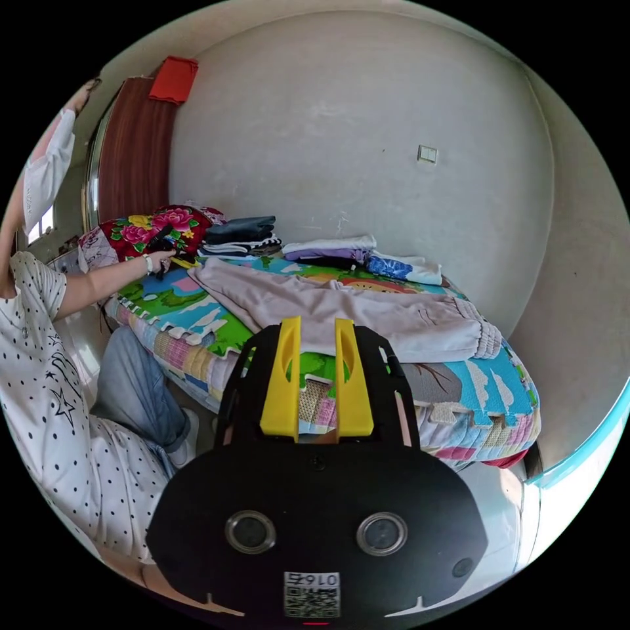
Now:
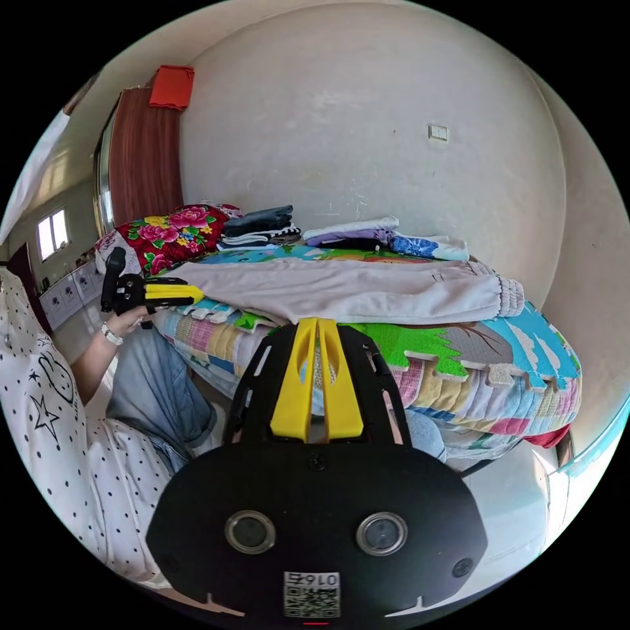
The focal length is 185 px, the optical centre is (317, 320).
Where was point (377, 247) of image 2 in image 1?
[353, 267]
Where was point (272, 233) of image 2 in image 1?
[252, 245]
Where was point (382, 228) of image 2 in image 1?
[359, 248]
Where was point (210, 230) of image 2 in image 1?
[192, 235]
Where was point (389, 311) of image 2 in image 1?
hidden
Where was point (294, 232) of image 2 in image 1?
[275, 243]
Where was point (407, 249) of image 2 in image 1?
[382, 271]
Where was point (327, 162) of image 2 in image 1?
[314, 175]
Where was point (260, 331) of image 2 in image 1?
[232, 357]
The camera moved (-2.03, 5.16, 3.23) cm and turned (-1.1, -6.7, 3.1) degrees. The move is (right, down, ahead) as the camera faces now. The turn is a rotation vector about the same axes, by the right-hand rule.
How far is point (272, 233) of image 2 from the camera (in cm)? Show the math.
Match in image 1: (252, 245)
Lens distortion: too large to triangulate
Estimated depth ≈ 85.2 cm
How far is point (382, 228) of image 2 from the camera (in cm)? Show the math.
Match in image 1: (359, 248)
Lens distortion: too large to triangulate
Estimated depth ≈ 74.5 cm
